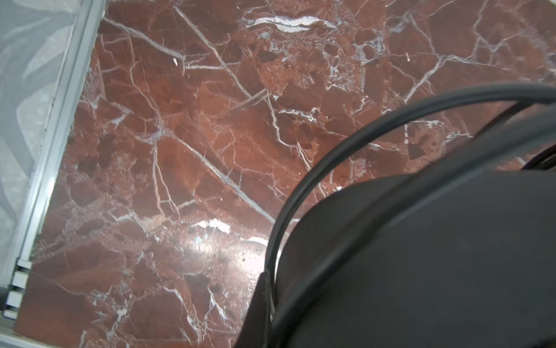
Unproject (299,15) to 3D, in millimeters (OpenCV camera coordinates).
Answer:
(31, -201, 265)

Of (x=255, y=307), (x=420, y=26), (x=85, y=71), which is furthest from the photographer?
(x=420, y=26)

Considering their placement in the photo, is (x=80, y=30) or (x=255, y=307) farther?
(x=80, y=30)

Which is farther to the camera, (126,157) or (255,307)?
(126,157)

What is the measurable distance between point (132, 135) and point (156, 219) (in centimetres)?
11.3

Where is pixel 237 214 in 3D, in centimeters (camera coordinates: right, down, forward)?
(-5.8, 5.6, 28.5)

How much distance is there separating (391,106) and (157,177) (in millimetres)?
350

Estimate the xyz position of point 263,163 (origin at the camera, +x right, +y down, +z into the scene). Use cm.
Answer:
(-2.0, -1.2, 28.0)

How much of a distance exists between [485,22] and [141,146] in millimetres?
521

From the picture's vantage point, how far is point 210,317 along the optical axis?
297 mm

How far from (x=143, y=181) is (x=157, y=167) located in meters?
0.026

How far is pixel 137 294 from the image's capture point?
0.284 m

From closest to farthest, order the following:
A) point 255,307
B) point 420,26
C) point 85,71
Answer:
1. point 255,307
2. point 85,71
3. point 420,26

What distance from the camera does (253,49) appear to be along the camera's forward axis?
0.264 meters

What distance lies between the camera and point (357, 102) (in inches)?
11.13

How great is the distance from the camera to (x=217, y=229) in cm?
28.4

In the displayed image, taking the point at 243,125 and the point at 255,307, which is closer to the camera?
the point at 255,307

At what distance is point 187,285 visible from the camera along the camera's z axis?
11.37 inches

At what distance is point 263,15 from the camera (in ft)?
0.857

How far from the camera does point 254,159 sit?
27.9 cm

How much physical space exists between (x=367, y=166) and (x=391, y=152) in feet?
0.140

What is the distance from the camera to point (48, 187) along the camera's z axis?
0.261 meters

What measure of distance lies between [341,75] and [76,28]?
39.2 centimetres
